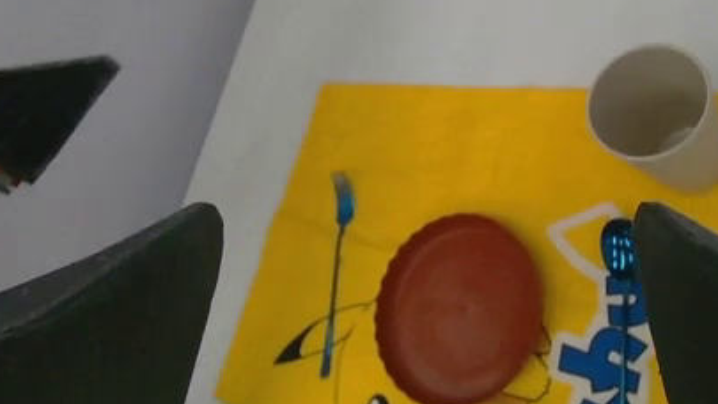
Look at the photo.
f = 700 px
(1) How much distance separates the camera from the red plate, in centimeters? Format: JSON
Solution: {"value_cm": 63.8}
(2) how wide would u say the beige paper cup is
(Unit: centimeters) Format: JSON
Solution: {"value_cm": 8.6}
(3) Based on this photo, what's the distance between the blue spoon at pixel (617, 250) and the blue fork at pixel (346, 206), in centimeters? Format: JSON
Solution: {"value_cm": 31.6}
